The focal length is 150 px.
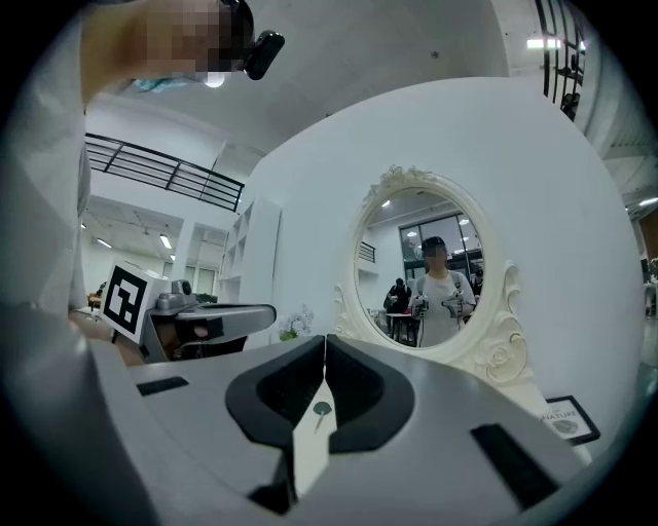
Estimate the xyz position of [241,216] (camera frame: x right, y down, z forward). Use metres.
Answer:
(-0.867, -0.432, 1.360)

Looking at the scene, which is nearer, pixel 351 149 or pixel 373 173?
pixel 373 173

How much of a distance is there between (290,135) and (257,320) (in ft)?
14.688

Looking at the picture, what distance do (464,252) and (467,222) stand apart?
9.4cm

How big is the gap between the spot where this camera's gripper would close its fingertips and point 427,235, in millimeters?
528

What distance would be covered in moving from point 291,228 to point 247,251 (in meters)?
0.365

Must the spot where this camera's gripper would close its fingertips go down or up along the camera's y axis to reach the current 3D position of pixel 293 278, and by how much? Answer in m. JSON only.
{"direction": "down", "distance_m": 0.059}

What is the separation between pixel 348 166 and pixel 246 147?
399.5 cm

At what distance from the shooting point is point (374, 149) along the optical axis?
0.656 metres

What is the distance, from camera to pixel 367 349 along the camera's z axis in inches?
3.29

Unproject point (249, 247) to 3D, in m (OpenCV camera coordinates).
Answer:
(-0.596, -0.100, 1.065)

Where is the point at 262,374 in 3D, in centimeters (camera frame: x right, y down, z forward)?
(-2.9, 5.0, 5.6)

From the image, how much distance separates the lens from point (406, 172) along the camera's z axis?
49.3 cm

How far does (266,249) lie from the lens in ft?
3.800

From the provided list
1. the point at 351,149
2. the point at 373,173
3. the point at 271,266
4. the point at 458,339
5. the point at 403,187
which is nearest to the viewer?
the point at 458,339

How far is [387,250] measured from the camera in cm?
58.4

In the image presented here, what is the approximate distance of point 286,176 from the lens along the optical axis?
135.9 cm

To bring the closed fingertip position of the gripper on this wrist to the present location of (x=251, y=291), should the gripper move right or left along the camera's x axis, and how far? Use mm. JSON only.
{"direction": "left", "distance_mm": 555}

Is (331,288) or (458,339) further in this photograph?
(331,288)

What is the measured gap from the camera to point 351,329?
561 mm

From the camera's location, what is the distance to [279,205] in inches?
51.15

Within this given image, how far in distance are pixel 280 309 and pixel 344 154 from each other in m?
1.055

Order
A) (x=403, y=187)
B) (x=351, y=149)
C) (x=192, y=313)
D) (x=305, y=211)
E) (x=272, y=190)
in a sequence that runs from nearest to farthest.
(x=192, y=313) → (x=403, y=187) → (x=351, y=149) → (x=305, y=211) → (x=272, y=190)

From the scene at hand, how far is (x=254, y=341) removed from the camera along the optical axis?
3.165 feet

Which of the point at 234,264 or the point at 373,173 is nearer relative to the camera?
the point at 373,173

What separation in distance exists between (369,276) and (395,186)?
1.211ft

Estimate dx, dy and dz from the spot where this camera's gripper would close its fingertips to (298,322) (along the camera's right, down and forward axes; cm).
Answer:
(-11.4, 18.3, 45.8)
